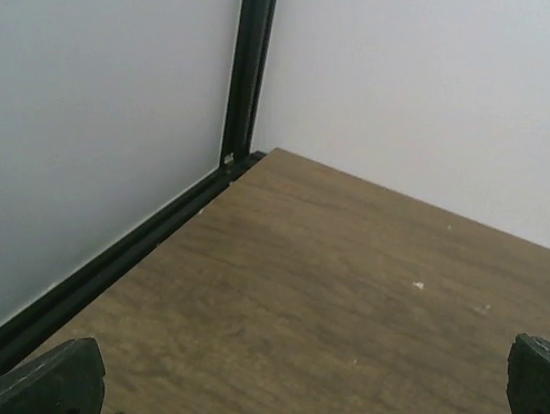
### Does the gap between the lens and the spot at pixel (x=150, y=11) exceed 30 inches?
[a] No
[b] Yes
[a]

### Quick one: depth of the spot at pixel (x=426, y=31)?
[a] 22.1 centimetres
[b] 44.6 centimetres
[b]

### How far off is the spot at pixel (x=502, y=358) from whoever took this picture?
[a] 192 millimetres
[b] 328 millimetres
[b]

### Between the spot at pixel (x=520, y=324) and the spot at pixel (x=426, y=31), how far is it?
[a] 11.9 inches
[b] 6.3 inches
[a]

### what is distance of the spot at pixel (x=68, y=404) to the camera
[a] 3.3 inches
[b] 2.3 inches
[a]

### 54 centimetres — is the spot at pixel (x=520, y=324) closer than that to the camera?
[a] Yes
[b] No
[a]

